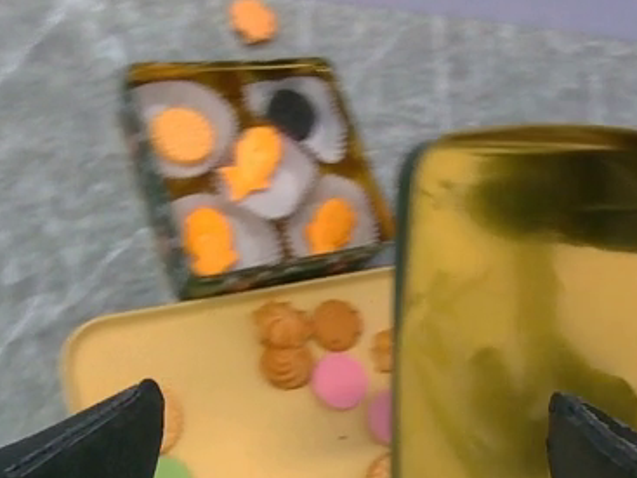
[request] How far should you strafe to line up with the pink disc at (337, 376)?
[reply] Seen from the wrist camera, the pink disc at (337, 376) is offset from the fingertips by 2.9 cm left.
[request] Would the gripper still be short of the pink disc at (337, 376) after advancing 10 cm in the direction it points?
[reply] Yes.
